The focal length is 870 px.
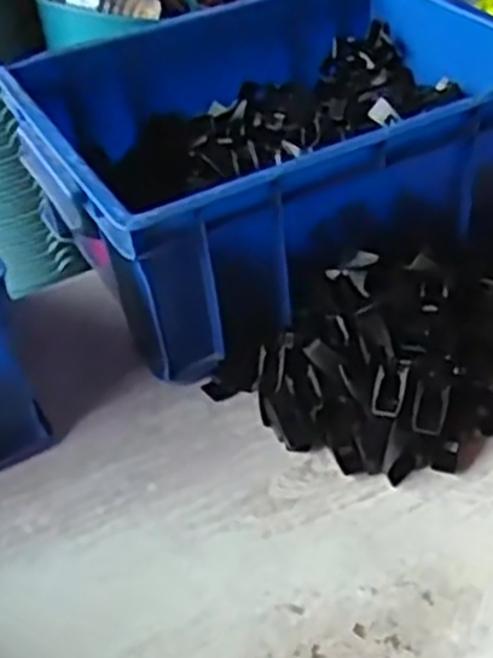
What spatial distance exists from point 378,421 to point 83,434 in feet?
0.586

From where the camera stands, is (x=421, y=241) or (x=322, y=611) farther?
(x=421, y=241)

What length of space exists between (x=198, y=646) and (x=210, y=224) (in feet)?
0.745

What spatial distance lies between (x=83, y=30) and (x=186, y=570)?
4.054ft

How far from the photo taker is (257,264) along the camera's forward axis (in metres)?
0.535

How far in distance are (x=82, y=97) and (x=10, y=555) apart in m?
0.370

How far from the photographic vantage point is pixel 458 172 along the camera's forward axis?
56.7 centimetres

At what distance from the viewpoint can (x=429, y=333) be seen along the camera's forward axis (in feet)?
1.730

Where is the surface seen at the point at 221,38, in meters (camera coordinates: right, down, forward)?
(-0.019, -0.230, 0.705)

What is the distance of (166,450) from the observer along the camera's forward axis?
515mm

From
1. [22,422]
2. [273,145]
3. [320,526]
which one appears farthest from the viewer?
[273,145]

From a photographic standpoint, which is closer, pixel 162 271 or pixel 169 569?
pixel 169 569

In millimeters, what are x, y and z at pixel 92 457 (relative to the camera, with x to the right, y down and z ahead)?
(-91, 76, 519)

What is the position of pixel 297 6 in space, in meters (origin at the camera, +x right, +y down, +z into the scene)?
(0.042, -0.260, 0.717)

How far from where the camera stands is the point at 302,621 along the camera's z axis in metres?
0.417

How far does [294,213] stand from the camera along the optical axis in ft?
1.735

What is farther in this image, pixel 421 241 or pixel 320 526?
pixel 421 241

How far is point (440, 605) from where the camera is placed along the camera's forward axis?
0.416 meters

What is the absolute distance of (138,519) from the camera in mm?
477

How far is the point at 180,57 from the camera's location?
696mm

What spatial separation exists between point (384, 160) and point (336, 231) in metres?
0.052

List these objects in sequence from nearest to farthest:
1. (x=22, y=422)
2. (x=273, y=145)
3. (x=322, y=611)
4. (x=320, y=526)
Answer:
(x=322, y=611), (x=320, y=526), (x=22, y=422), (x=273, y=145)

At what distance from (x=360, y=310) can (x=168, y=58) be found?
0.280m
